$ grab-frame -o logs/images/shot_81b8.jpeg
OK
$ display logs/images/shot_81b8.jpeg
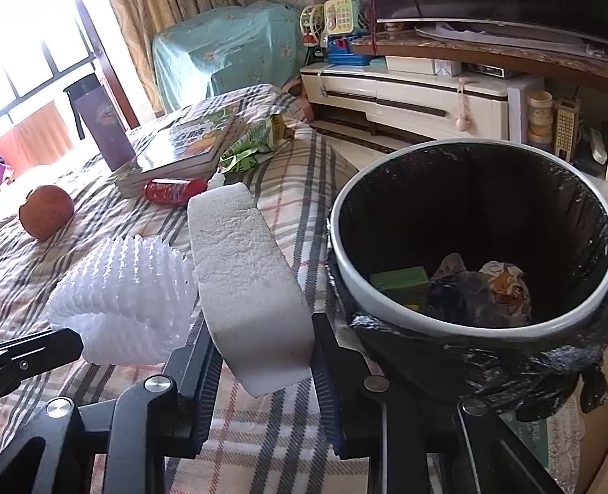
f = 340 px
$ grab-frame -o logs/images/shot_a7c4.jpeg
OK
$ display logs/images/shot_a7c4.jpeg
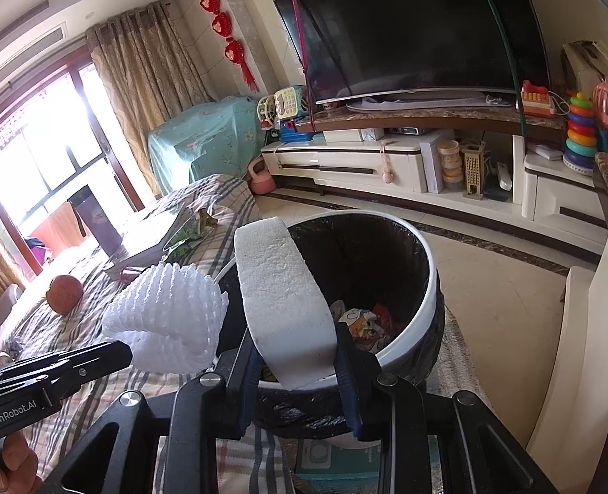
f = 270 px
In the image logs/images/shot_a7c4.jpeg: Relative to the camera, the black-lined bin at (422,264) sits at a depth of 0.209 meters.
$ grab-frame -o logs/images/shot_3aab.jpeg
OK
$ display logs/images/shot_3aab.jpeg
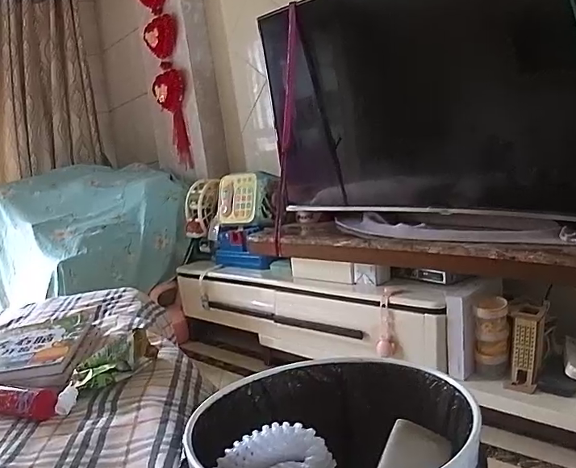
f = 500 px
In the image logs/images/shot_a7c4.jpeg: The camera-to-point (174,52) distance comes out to 1.961 meters.
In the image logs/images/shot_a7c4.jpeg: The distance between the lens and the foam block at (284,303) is 0.099 meters.
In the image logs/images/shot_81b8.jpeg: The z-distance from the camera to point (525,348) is 0.120 meters.
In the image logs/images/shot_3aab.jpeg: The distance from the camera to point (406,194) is 1.445 meters.
